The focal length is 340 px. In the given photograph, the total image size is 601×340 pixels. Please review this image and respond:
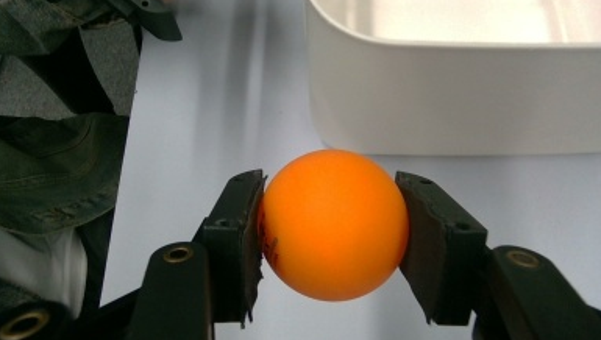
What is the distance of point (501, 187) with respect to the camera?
0.858ft

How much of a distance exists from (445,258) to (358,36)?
95mm

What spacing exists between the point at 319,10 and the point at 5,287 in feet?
1.124

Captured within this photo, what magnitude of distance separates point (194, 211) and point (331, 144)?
117 millimetres

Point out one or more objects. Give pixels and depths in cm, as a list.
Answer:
- orange ball (333, 222): 6.6 cm

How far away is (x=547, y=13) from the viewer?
305 millimetres

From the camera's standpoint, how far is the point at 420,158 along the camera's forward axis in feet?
0.887

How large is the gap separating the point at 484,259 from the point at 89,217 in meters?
0.368

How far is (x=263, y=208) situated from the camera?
7.6 centimetres

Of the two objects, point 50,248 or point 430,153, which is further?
point 50,248

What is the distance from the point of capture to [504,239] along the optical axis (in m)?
0.250

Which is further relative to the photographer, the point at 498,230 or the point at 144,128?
the point at 144,128

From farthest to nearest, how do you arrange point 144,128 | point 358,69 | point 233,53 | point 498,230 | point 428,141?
point 233,53
point 144,128
point 498,230
point 428,141
point 358,69

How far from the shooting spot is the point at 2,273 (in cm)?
29.7

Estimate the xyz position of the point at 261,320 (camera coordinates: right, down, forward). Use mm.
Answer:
(-27, 105, 236)

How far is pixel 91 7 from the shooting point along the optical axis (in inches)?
9.81

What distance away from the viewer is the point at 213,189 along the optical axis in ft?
0.869

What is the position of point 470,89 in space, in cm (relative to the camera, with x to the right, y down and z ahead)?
(8.0, -3.8, 16.1)
